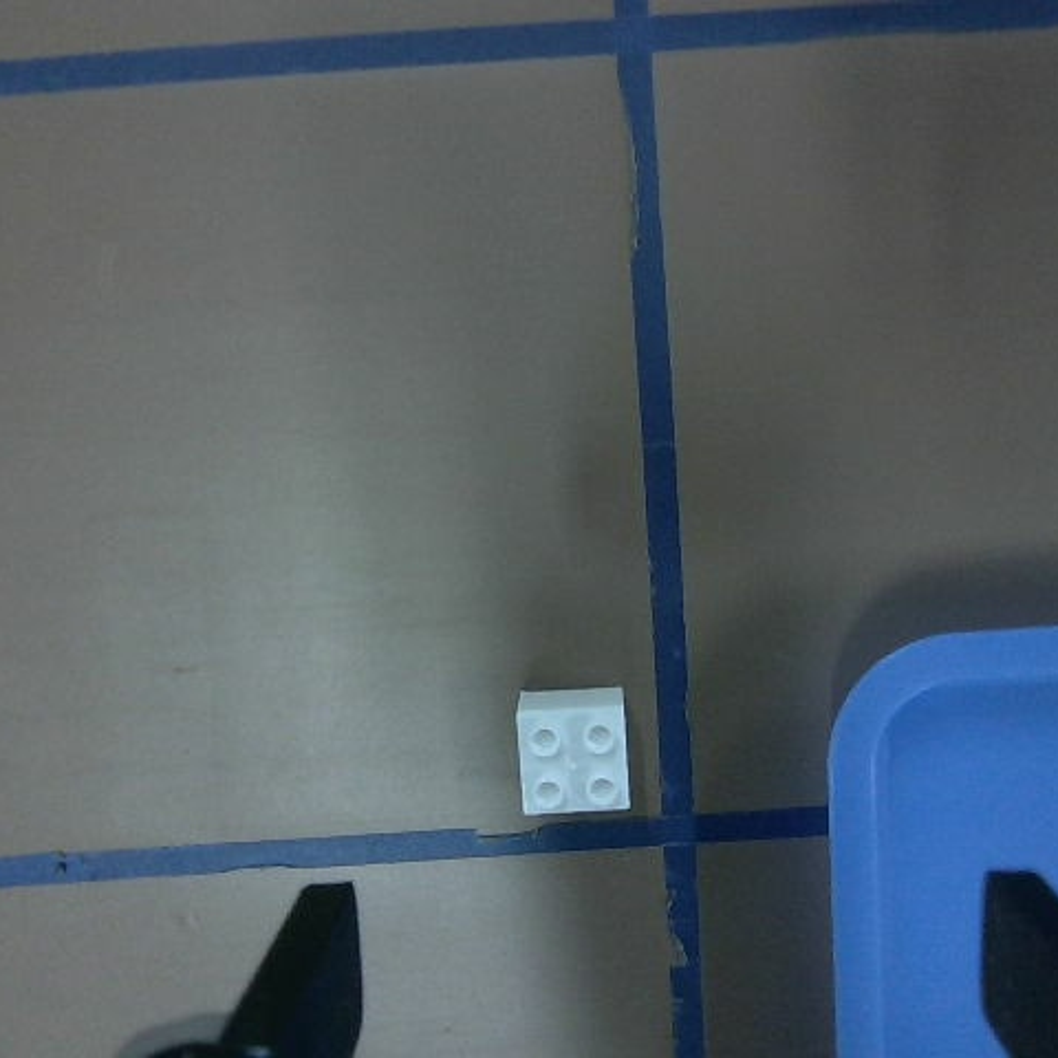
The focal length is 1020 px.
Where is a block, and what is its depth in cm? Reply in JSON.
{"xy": [569, 728], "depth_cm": 30.0}
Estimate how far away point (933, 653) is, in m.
0.283
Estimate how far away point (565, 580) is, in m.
0.314
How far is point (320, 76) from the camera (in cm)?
29.3
